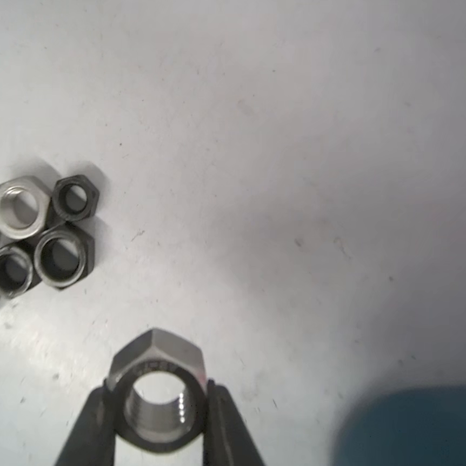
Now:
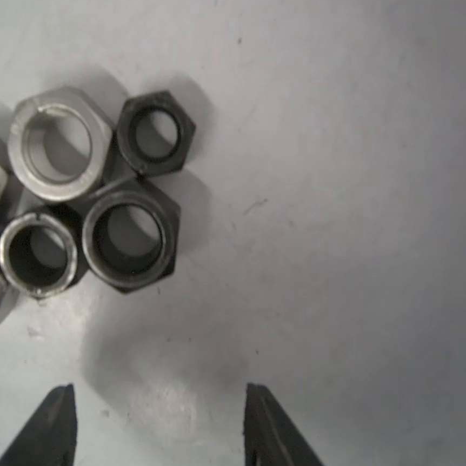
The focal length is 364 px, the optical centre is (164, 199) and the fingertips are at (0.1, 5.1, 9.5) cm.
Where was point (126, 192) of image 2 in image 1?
[58, 231]
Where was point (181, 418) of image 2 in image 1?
[104, 375]
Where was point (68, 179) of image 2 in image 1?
[26, 226]
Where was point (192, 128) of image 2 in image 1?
[96, 193]
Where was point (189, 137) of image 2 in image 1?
[94, 198]
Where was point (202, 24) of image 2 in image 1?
[100, 136]
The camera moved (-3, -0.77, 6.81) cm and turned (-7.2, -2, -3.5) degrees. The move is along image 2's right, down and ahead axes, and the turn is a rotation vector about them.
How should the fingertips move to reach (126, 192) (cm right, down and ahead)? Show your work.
Same point in image 1: (58, 231)
Lens distortion: small
With the camera's turn undone = (58, 231) rotated by (7.2, 2, 3.5) degrees = (72, 179)
Shift in x = 72 − 126 = -54 px
Pixels from centre = 72 − 164 = -92 px
Depth = (focal length × move right − pixels from centre × move ahead) ÷ shift = (364 × (-3) − (-92) × 6.81) ÷ (-54) = (-1092 − (-626.52)) ÷ (-54) = -465.48 ÷ (-54) = 8.6 cm
Right of the camera = (x − centre x) × depth ÷ focal length = (126 − 164) × 8.6 ÷ 364 = -0.9 cm
Down from the camera = (y − centre y) × depth ÷ focal length = (192 − 199) × 8.6 ÷ 364 = -0.2 cm
From the fingertips = (right, down, depth) − fingertips = (-0.9, -0.2, 8.6) − (0.1, 5.1, 9.5) = (-1.0, -5.3, -0.9) cm
Would the fingertips close on that exact spot? no
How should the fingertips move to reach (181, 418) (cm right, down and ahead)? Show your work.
Same point in image 1: (104, 375)
Lens distortion: small
With the camera's turn undone = (104, 375) rotated by (7.2, 2, 3.5) degrees = (111, 317)
Shift in y = 317 − 418 = -101 px
Pixels from centre = 317 − 199 = 118 px
Depth = (focal length × move down − pixels from centre × move ahead) ÷ shift = (364 × (-0.77) − 118 × 6.81) ÷ (-101) = (-280.28 − 803.58) ÷ (-101) = -1083.86 ÷ (-101) = 10.7 cm
Right of the camera ≈ 0.5 cm
Down from the camera ≈ 6.0 cm
From the fingertips = (right, down, depth) − fingertips = (0.5, 6.0, 10.7) − (0.1, 5.1, 9.5) = (0.4, 0.9, 1.2) cm
Would the fingertips close on that exact spot? maybe
